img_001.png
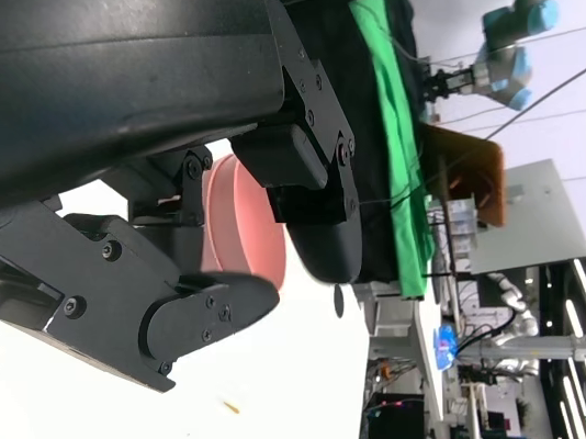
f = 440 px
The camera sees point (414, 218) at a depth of 113.4 cm.
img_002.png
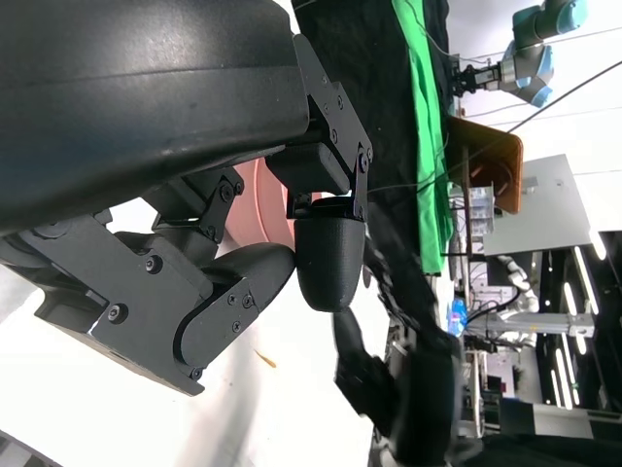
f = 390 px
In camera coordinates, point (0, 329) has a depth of 18.0 cm.
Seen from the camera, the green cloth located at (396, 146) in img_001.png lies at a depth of 100.3 cm.
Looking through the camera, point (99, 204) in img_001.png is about 29.0 cm away.
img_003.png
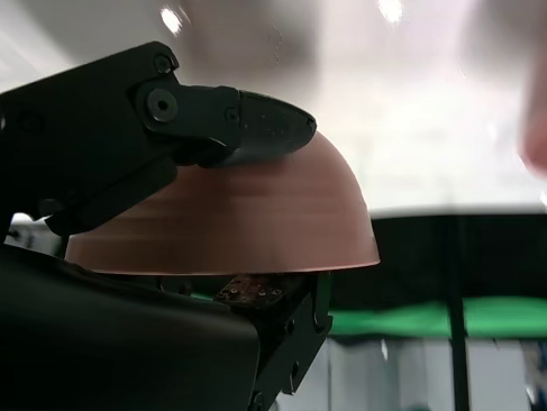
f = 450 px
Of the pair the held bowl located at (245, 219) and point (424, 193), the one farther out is point (424, 193).
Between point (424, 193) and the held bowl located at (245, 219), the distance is 34.1 cm.
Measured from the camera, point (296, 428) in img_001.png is 54.0 cm away.
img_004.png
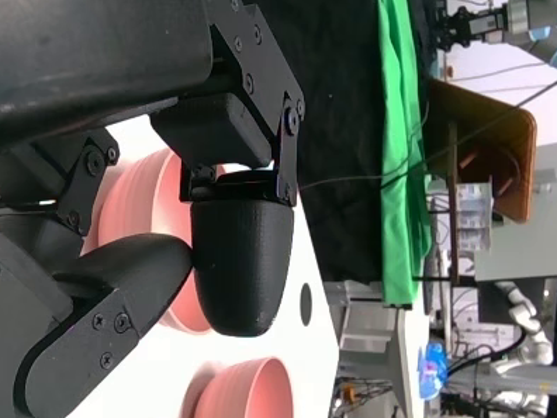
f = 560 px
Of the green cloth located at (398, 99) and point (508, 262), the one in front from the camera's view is the green cloth located at (398, 99).
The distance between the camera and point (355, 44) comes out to 95.1 cm.
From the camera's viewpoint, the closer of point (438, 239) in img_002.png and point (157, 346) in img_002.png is point (157, 346) in img_002.png.
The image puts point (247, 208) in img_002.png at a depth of 31.7 cm.
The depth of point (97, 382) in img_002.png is 22.3 cm.
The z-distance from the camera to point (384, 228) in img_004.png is 110.4 cm.
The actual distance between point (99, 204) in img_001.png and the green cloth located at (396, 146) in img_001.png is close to 81.8 cm.
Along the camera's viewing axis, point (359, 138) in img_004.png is 101.8 cm out.
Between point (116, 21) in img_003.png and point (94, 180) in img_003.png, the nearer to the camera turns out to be point (94, 180) in img_003.png.
